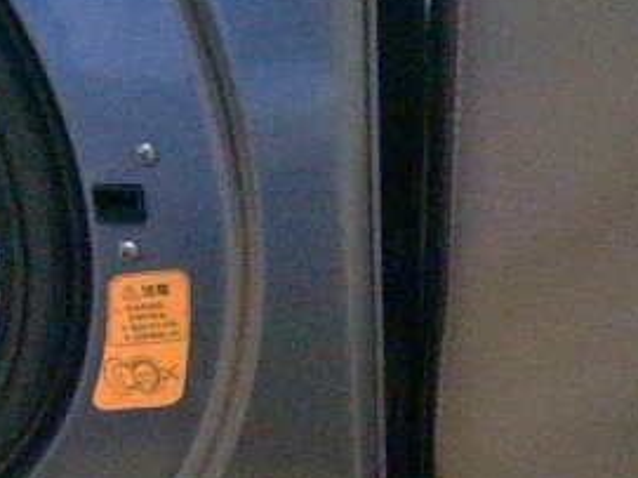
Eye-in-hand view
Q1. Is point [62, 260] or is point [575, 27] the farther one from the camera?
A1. point [62, 260]

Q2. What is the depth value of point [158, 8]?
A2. 30.0 cm

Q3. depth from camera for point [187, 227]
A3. 33.3 cm

